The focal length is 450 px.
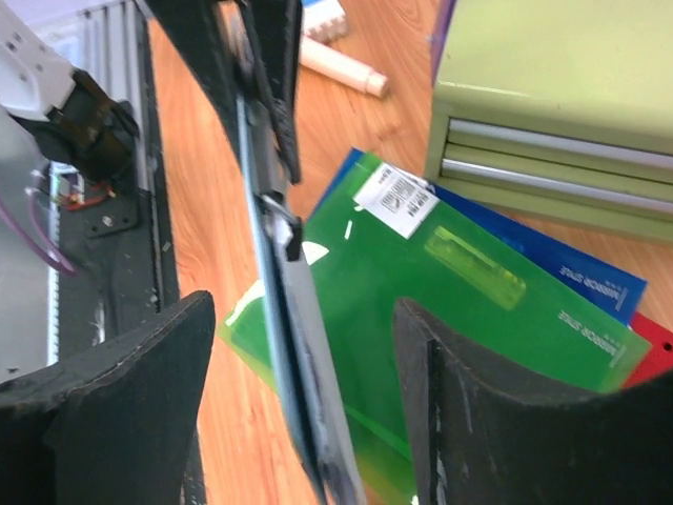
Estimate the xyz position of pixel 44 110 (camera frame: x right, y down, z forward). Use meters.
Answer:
(-0.282, -0.137, 0.420)

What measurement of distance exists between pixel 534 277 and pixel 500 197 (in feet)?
0.321

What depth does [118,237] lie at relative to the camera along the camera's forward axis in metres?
0.535

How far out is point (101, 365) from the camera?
84mm

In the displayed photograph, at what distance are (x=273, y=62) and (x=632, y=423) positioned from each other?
0.476 ft

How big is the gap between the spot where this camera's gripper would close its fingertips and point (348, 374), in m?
0.291

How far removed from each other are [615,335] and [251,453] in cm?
34.9

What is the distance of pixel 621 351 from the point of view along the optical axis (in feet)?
1.297

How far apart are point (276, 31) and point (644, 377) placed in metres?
0.430

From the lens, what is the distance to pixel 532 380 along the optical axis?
80mm

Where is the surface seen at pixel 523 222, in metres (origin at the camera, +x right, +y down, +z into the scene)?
(0.200, -0.032, 0.492)

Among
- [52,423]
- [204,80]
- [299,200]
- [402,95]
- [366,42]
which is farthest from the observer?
[366,42]

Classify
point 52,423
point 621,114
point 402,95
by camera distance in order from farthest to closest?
point 402,95 > point 621,114 > point 52,423

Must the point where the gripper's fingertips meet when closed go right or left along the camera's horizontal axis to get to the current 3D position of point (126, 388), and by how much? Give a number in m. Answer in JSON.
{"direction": "left", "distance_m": 0.027}

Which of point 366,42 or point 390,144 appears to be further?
point 366,42

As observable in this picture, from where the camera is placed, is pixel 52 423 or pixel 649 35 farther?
pixel 649 35

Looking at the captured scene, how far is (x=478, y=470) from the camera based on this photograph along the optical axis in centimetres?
6.8

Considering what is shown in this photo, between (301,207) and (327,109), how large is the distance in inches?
5.57

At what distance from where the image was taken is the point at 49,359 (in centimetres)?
48.7

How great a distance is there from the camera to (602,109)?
1.081 ft

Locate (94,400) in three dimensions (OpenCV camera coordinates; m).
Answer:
(-0.038, 0.023, 0.070)

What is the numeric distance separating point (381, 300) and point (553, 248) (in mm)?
173

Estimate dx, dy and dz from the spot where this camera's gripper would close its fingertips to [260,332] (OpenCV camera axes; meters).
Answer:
(-0.064, 0.063, 0.297)

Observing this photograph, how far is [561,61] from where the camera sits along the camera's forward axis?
34.0cm

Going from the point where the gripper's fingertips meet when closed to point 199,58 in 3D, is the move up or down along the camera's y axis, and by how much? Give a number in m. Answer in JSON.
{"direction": "up", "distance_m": 0.080}

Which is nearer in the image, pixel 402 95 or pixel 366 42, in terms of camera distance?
pixel 402 95

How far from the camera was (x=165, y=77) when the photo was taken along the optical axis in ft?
2.064
